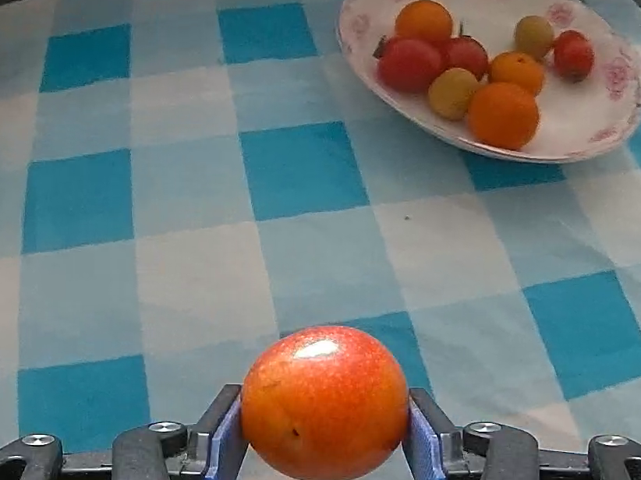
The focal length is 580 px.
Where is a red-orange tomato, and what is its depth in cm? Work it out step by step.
Pixel: (324, 400)
Edge pixels: (241, 404), (408, 404)
Size in pixels = 408 − 241 = 167 px
Real size ≈ 3.8 cm
Distance from the camera = focal length × real size / size in pixels = 580 × 3.8 / 167 = 13.2 cm
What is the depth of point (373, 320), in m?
0.247
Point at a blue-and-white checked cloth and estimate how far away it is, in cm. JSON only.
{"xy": [172, 181], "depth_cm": 27.7}
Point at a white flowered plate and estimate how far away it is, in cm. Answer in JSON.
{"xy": [593, 114], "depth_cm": 31.0}
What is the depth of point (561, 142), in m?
0.298
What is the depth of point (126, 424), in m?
0.212
